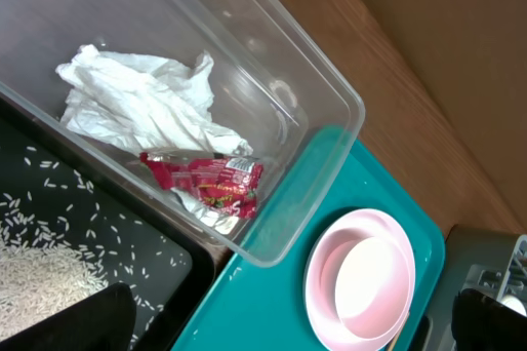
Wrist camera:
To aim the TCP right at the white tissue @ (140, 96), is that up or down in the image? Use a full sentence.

In this camera frame, the fingers aim at the white tissue @ (140, 96) once they move up.

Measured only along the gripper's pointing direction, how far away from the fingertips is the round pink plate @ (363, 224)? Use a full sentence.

The round pink plate @ (363, 224) lies ahead of the gripper tips, along the gripper axis, by 0.297 metres.

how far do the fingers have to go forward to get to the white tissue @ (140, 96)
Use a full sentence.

In the pointing direction, the distance still to close between the jaws and the white tissue @ (140, 96) is 0.203 metres.

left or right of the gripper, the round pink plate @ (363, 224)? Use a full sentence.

Relative to the end effector, the round pink plate @ (363, 224) falls on the right.

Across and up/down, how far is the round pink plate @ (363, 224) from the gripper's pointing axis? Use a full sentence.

Aligning the claw with the round pink plate @ (363, 224) in the gripper frame takes 0.088 metres to the right and 0.167 metres down.

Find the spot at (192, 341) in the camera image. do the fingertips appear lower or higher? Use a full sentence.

The fingertips are higher in the camera image.

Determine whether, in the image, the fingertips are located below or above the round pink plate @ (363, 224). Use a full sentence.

In the image, the fingertips are below the round pink plate @ (363, 224).

